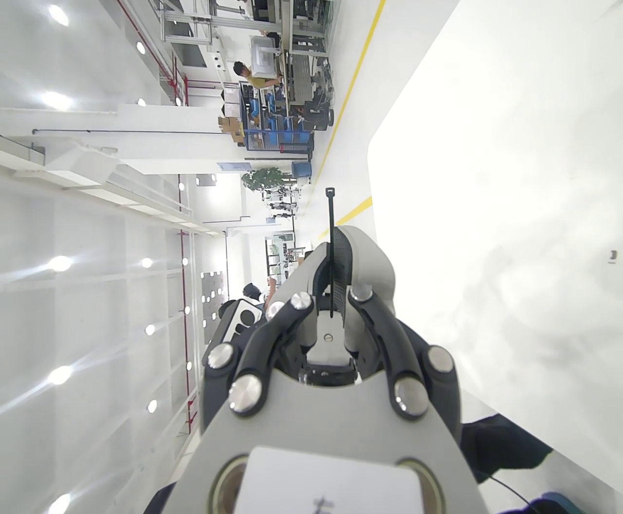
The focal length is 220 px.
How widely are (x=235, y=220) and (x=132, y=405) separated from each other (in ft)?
15.389

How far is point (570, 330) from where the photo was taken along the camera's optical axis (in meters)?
0.216

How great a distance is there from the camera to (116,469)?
12.138 ft

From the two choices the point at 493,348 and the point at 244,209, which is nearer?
the point at 493,348

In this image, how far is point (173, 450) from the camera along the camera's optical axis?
4.984 meters

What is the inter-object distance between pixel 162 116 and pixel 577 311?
6.155 metres

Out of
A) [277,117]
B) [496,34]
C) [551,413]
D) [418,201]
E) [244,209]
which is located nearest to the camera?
[551,413]

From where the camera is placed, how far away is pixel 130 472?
3.948 meters

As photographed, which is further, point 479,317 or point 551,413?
point 479,317

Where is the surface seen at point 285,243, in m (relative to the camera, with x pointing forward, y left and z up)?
(6.808, 1.385, -0.101)

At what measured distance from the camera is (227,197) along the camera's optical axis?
6765 millimetres

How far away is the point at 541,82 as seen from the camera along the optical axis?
22.6cm

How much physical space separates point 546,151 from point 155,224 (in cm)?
705.8

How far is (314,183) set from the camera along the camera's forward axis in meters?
5.071

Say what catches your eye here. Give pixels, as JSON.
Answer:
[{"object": "thin black zip tie", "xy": [331, 229]}]

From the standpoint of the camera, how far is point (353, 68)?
2.479 meters

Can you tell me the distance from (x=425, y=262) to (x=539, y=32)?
334 mm

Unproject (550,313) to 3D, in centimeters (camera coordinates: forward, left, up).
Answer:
(23.2, -23.5, -7.8)
